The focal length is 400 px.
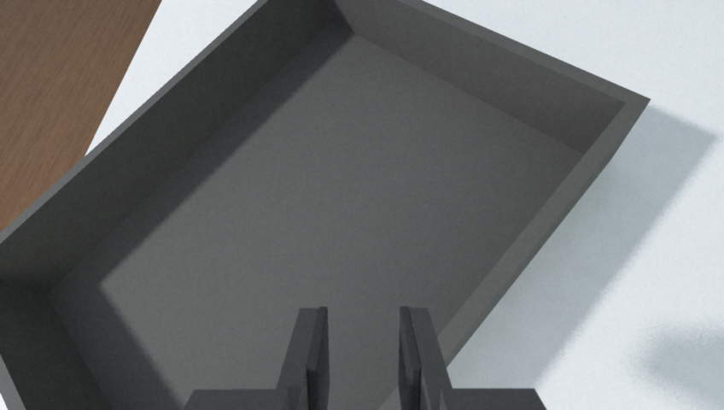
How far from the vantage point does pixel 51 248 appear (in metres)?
0.253

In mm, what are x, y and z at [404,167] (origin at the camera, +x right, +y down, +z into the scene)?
(26, -23, 250)

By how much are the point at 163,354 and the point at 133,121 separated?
141mm

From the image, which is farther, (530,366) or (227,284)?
(227,284)

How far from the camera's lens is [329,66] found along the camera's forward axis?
0.979ft

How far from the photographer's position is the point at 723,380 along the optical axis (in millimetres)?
175

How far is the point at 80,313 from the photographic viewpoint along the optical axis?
258 millimetres

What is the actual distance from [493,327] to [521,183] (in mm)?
83

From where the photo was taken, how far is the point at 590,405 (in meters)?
0.182

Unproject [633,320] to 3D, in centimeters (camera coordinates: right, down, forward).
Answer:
(13.0, 5.5, 19.2)

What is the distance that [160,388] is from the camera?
0.226 metres

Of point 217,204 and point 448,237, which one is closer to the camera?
point 448,237

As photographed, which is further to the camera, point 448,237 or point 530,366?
point 448,237

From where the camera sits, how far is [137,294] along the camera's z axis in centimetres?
25.4

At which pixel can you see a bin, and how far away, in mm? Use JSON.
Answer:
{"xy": [300, 207], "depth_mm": 254}

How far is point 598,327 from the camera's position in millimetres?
194

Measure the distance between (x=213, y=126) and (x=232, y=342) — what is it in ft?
0.502

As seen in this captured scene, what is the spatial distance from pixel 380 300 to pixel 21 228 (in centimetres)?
21.2
